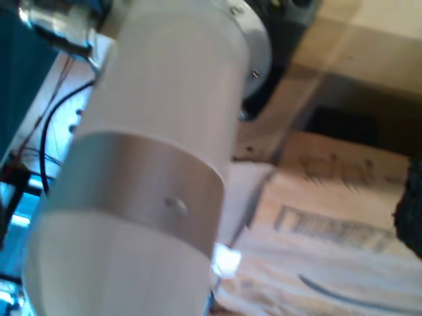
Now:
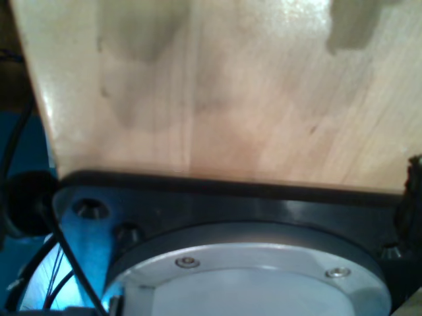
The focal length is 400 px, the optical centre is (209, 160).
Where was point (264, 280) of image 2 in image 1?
[199, 1]
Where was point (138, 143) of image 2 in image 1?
out of view
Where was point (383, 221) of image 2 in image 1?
out of view
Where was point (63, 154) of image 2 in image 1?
out of view
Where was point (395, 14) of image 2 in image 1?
out of view
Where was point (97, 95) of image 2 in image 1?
out of view
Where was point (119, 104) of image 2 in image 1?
out of view
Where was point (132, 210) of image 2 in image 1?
out of view
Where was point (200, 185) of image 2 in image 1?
out of view
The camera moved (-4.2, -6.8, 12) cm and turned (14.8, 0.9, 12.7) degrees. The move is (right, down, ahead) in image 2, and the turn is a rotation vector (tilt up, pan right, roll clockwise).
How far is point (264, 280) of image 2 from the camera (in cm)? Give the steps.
In image 1: (199, 1)
Lens distortion: small
Without the rotation = (199, 1) rotated by (-14.8, -0.9, -12.7) degrees = (172, 117)
Disparity in y = 117 - 280 = -163 px
Pixels from centre = 117 - 160 = -43 px
Depth = (focal length * move down - pixels from centre * move ahead) / disparity = (400 * (-6.8) - (-43) * 12) / (-163) = (-2720 - (-516)) / (-163) = -2204 / (-163) = 13.5 cm
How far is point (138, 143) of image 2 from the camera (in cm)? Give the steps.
In image 1: out of view, so can't triangulate
Depth ≈ 12.4 cm
